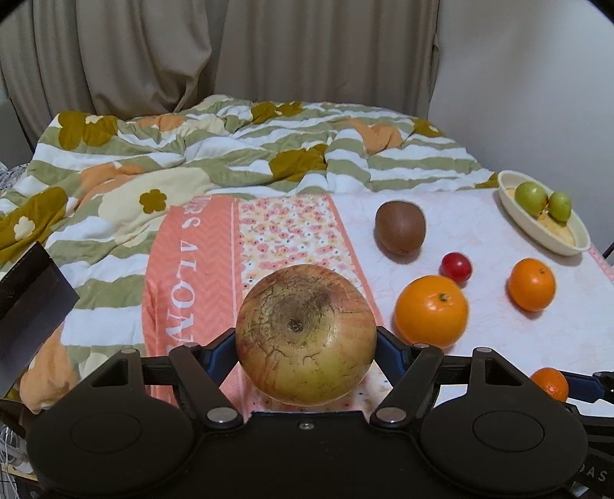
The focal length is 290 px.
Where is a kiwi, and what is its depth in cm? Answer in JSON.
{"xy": [399, 220], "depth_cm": 26.2}
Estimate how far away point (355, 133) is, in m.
0.801
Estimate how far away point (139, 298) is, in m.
0.438
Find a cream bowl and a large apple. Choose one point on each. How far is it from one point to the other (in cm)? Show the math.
Cream bowl: pixel (510, 179), depth ~ 39.5 cm
Large apple: pixel (306, 328), depth ~ 11.9 cm
Offset across the image ~ 40.3 cm
Depth offset = 39.5 - 11.9 = 27.6 cm
Straight-line distance = sqrt(offset across the image**2 + depth offset**2) = sqrt(40.3**2 + 27.6**2) = 48.8 cm
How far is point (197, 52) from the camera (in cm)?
84.4
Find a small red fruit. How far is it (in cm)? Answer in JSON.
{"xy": [455, 267], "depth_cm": 24.5}
